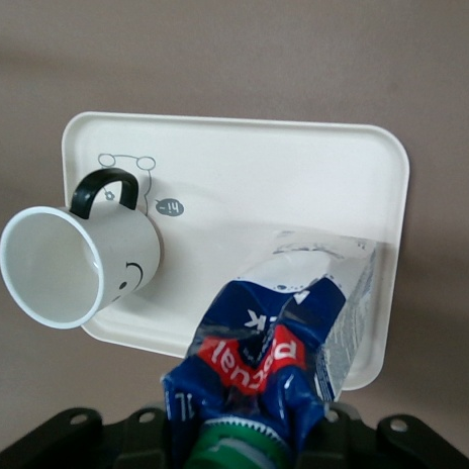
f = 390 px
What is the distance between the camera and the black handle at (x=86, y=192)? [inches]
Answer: about 11.3 in
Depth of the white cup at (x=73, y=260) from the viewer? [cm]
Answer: about 34.7 cm
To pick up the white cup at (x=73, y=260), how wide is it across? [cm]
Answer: about 8.0 cm
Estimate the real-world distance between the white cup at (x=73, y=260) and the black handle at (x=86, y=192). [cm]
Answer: about 9.0 cm
